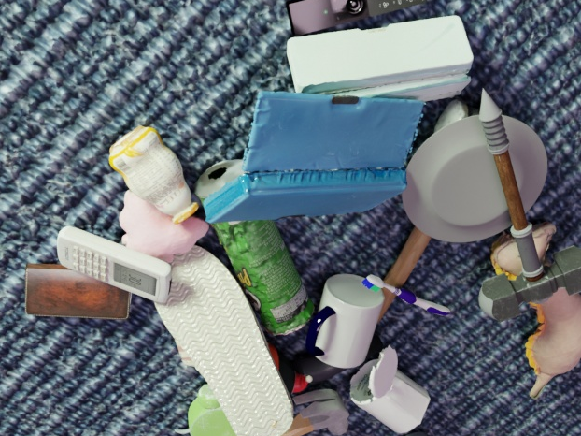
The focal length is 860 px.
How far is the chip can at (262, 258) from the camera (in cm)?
103.3
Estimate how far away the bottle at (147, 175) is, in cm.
94.5
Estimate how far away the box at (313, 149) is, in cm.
92.8
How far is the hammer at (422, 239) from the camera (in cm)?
108.2
